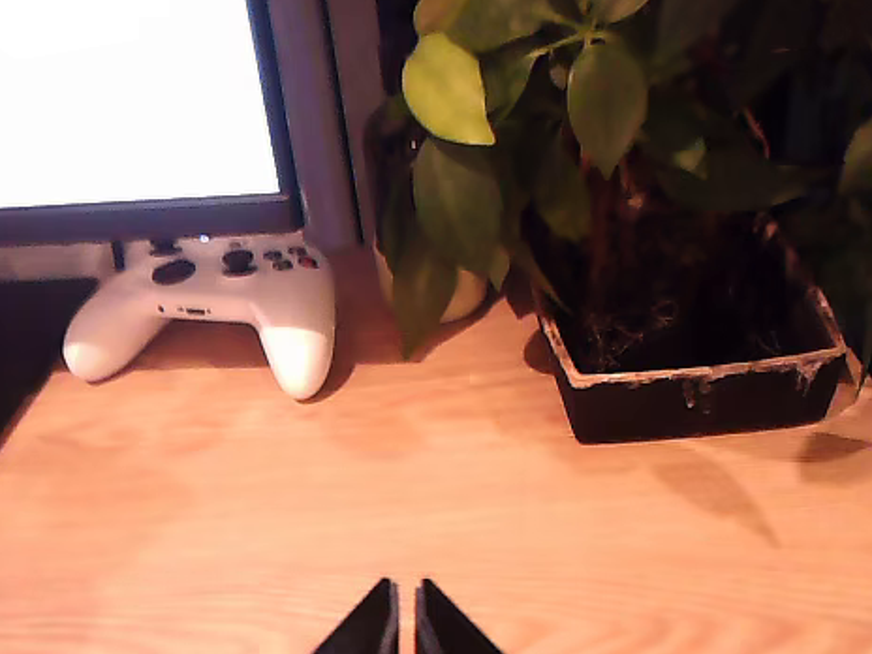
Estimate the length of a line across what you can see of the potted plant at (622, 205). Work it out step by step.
Real size ~ 18.6 cm
Endpoints: (384, 205), (775, 205)
Size in the image = 775 - 384 = 391 px
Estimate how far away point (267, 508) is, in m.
0.401
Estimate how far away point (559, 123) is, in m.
0.357
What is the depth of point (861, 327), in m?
0.410
